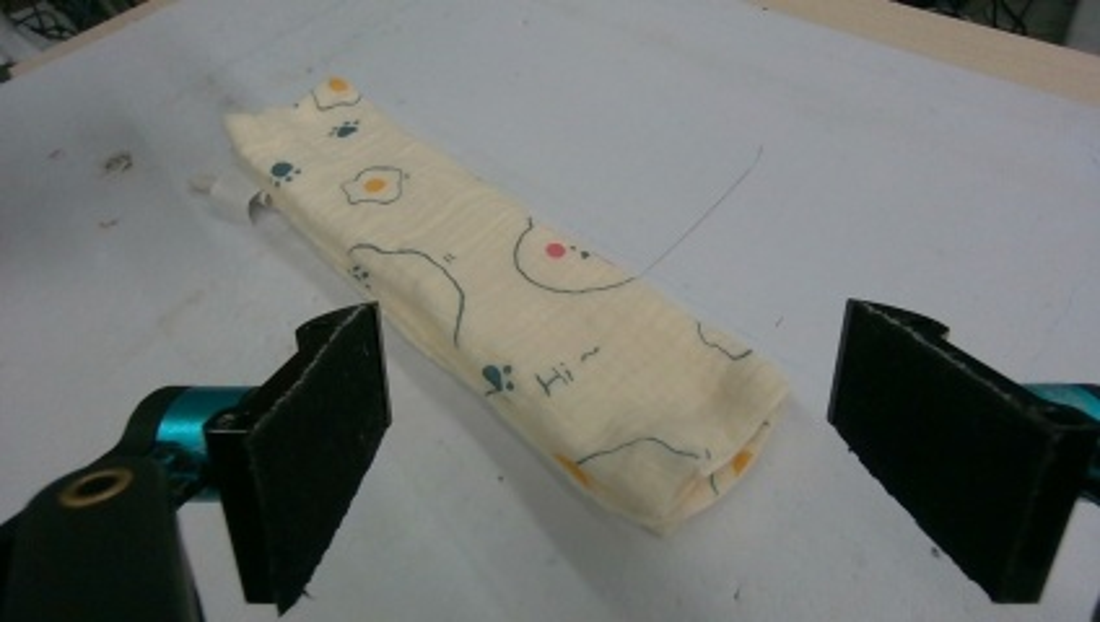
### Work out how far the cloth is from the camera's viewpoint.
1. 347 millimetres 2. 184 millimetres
2. 184 millimetres

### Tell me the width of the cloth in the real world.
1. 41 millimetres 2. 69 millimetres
2. 69 millimetres

